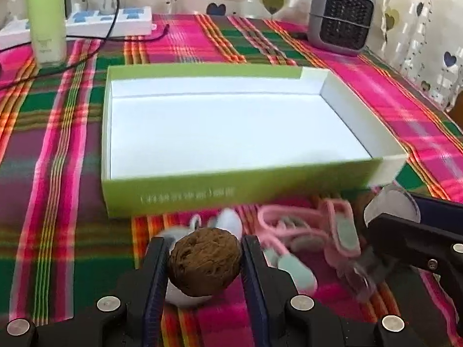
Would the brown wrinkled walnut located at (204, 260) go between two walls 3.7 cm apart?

yes

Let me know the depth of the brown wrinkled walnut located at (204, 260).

10.2 cm

